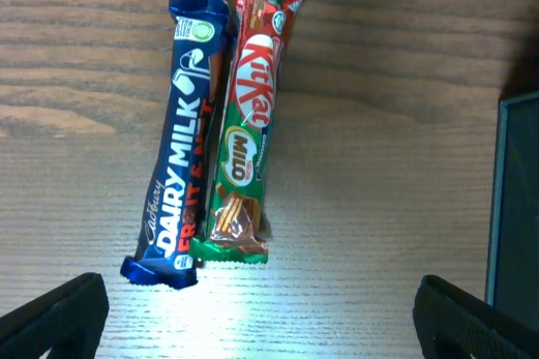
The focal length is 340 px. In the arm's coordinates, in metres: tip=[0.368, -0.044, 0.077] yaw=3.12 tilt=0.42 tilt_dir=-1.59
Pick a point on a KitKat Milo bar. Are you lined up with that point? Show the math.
KitKat Milo bar: pixel (228, 241)
Where the gripper would land: (254, 239)
Offset right in the image ≈ -0.012 m
Offset up in the image ≈ -0.001 m
Image right, in the arm's axes = (cos(yaw), sin(yaw)) = (cos(3.12), sin(3.12)) = (-1.000, 0.022)
Image up, in the arm's axes = (-sin(yaw), cos(yaw)) = (-0.022, -1.000)
Move = offset right × image right + offset up × image up = -0.012 × (-1.000, 0.022) + (-0.001) × (-0.022, -1.000) = (0.012, 0.001) m
Goal = tip + move = (0.368, -0.044) + (0.012, 0.001) = (0.380, -0.043) m
Length of the move = √(0.012² + 0.001²) = 0.012 m
Lined up (within 0.02 m)? 0.012 < 0.02, so yes
